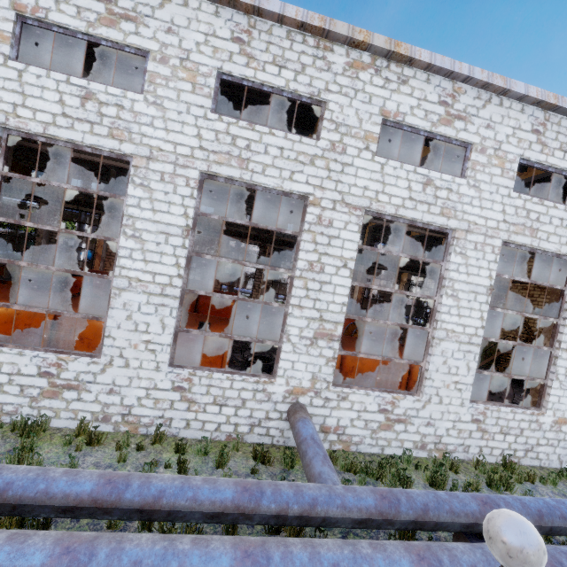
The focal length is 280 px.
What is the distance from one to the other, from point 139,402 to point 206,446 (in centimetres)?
209

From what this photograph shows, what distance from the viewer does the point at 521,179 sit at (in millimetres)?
12188

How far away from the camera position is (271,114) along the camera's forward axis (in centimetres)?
1191

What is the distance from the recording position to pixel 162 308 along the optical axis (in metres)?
7.25

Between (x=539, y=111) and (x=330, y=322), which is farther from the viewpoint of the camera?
(x=539, y=111)

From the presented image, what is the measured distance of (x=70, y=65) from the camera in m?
9.80

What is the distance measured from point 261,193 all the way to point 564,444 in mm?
12825

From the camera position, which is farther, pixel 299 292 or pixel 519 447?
pixel 519 447

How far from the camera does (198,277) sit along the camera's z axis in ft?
144

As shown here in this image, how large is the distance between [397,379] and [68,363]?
11082 mm

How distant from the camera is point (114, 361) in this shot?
715cm

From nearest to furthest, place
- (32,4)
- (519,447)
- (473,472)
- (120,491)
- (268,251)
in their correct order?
(120,491) → (32,4) → (473,472) → (519,447) → (268,251)

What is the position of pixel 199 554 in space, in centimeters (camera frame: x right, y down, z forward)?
(-100, 324, 339)

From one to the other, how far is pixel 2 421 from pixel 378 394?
970 cm

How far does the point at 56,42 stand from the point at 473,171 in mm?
13268

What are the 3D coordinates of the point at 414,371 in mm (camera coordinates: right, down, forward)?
(5362, 3617, 11633)

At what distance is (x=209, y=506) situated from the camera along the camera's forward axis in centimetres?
426

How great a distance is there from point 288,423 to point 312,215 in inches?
229

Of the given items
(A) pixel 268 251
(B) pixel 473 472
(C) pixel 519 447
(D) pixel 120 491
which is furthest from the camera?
(A) pixel 268 251

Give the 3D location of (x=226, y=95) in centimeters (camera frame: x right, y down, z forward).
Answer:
(-227, -748, 1126)

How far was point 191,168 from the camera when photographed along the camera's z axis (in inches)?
281

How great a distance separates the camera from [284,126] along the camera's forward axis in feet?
39.8

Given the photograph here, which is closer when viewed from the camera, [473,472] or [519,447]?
[473,472]
